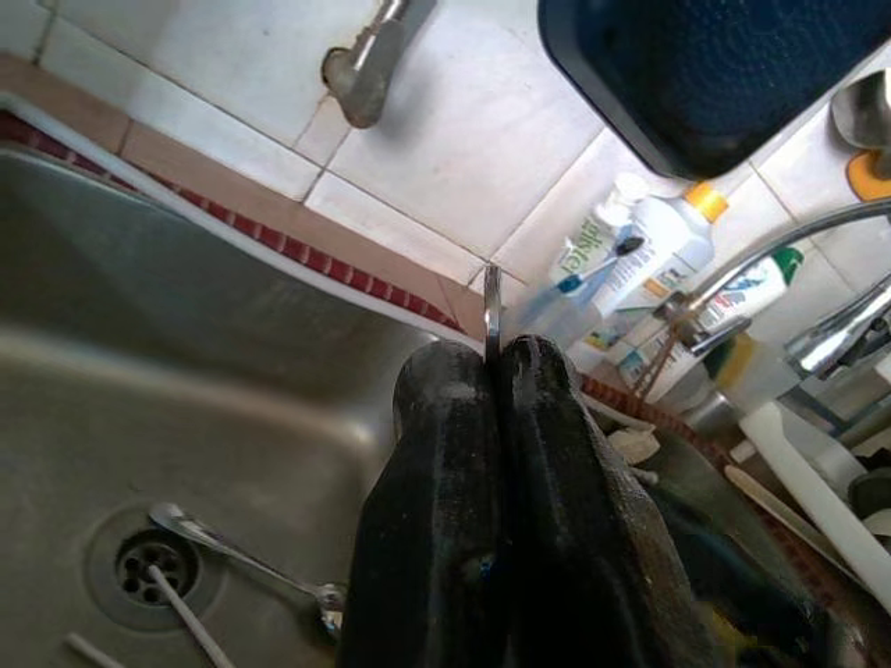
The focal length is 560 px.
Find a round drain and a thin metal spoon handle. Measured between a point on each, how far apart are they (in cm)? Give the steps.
Round drain: pixel (128, 543), depth ≈ 34.1 cm
Thin metal spoon handle: pixel (169, 515), depth ≈ 36.7 cm
Offset in the image plane ≈ 1.5 cm
Depth offset = 36.7 - 34.1 = 2.6 cm
Distance = sqrt(offset in the image plane^2 + depth offset^2) = sqrt(1.5^2 + 2.6^2) = 3.0 cm
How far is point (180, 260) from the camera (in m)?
0.361
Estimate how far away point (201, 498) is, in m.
0.389
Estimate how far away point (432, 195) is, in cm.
48.7
